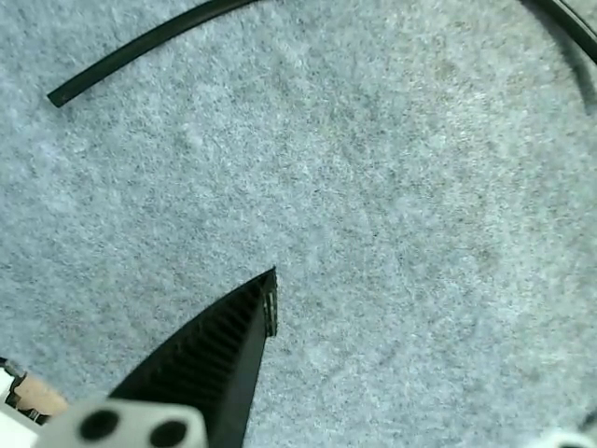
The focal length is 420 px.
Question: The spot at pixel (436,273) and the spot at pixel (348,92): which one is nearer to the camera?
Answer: the spot at pixel (348,92)

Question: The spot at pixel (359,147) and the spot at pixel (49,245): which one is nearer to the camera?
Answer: the spot at pixel (359,147)

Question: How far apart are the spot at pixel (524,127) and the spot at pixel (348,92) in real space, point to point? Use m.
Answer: around 0.064 m

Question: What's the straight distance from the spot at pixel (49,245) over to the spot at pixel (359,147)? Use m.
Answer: around 0.141 m

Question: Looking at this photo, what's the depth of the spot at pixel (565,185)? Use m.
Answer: around 0.159 m

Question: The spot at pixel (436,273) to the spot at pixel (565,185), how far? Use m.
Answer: around 0.059 m

